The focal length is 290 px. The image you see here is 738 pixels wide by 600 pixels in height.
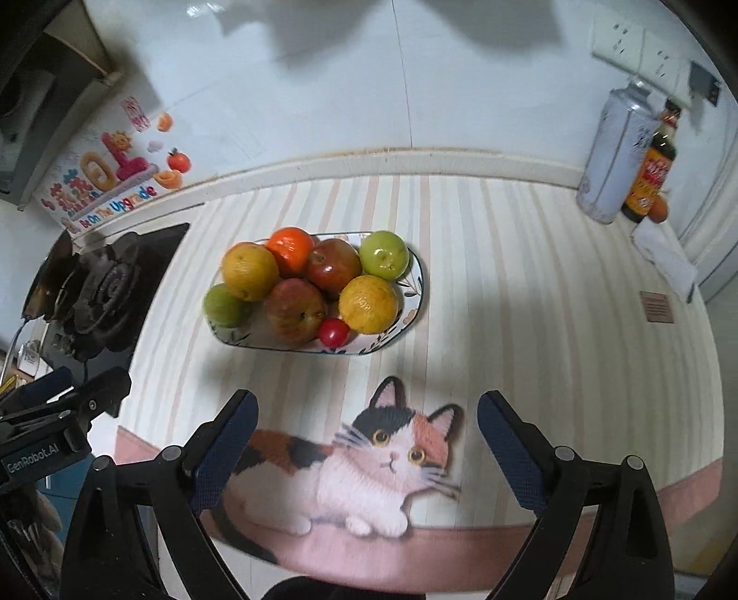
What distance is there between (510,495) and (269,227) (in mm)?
479

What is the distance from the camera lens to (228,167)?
0.458 m

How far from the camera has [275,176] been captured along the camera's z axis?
0.463 m

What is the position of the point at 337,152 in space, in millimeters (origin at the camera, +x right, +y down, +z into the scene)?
(-52, -245, 428)

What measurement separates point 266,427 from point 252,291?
147 millimetres

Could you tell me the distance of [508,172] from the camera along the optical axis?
39.5 cm

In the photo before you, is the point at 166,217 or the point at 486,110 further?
the point at 166,217

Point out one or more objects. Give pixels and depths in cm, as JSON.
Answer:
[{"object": "oval plate", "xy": [417, 281], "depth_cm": 30.5}, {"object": "striped mat", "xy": [531, 300], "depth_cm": 29.9}]

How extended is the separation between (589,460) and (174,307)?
600 millimetres

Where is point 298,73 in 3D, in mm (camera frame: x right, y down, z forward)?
(-97, -318, 299)

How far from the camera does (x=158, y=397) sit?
311mm

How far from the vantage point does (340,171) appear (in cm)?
44.7

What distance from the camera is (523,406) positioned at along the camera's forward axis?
244 millimetres

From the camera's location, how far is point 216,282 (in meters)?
0.390

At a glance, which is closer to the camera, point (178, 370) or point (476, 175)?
point (178, 370)

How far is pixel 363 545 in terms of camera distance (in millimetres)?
200

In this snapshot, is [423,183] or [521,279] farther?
[423,183]

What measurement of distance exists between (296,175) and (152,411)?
448mm
